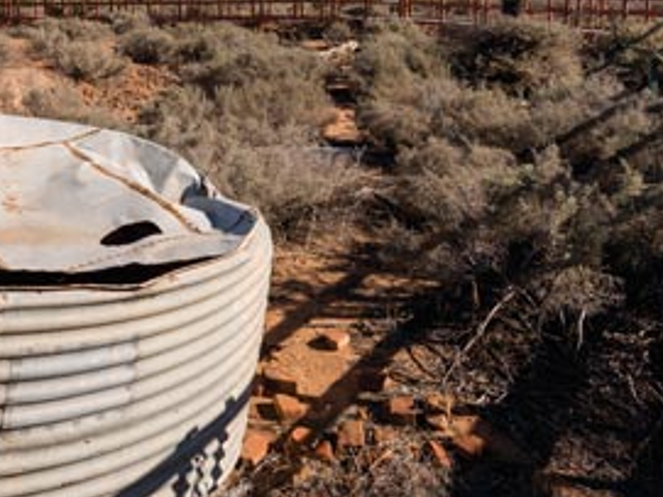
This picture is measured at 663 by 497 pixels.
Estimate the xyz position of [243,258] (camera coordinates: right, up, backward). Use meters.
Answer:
(-0.39, -0.04, -4.26)

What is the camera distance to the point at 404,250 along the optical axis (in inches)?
302

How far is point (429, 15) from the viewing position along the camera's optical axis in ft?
81.8

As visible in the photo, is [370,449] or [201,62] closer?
[370,449]

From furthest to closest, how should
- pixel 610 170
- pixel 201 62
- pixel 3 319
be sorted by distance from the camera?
pixel 201 62
pixel 610 170
pixel 3 319

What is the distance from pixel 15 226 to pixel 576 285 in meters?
3.45

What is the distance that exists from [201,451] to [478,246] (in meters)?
3.36

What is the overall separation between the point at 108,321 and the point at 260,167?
18.4 feet

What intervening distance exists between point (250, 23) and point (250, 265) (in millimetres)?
21086

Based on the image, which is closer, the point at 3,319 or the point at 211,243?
the point at 3,319

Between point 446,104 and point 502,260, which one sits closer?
point 502,260

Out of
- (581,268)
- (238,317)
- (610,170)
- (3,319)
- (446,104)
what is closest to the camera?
(3,319)

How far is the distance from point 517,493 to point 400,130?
26.4ft

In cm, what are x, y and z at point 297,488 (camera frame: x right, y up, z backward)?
(-17, -108, -453)

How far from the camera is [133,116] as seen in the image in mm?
14621

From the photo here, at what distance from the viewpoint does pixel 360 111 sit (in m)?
14.4

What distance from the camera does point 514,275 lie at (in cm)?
684

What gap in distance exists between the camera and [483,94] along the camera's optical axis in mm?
13441

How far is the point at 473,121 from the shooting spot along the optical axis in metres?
11.9

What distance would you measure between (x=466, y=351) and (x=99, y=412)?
110 inches

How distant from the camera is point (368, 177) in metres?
9.85

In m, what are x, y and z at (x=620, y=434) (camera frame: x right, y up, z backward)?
(1.40, -0.92, -5.24)

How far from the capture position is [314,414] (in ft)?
17.2
